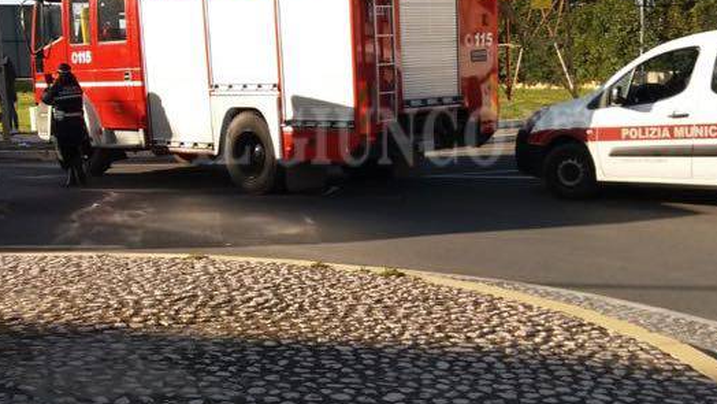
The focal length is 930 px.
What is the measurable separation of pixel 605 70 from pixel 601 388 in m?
25.8

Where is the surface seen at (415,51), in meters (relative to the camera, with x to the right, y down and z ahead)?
(0.64, -1.70, 10.33)

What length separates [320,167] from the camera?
10753mm

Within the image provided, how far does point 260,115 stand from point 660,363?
23.8 feet

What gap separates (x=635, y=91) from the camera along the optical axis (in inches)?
369

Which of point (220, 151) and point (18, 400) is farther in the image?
point (220, 151)

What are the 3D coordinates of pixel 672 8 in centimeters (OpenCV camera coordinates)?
(980, -601, 2821)

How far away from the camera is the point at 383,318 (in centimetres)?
492

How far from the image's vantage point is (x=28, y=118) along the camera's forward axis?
80.1 ft

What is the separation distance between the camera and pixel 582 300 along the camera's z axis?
6.00 m

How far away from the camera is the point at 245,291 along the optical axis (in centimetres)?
550

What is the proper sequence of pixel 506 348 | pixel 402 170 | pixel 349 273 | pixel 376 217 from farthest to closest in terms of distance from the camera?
1. pixel 402 170
2. pixel 376 217
3. pixel 349 273
4. pixel 506 348

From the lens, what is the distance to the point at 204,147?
11.5 meters

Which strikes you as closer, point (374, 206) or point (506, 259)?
point (506, 259)

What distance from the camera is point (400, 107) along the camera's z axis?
10.2 meters

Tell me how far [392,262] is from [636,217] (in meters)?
2.97

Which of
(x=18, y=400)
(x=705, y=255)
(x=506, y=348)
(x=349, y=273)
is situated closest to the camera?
(x=18, y=400)

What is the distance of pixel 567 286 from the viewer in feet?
21.1

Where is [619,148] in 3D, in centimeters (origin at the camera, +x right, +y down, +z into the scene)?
(267, -55, 938)

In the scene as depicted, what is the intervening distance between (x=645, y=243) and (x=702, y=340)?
276 cm

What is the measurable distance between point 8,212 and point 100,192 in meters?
1.59

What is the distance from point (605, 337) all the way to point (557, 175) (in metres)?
5.48

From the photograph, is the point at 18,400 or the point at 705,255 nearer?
the point at 18,400
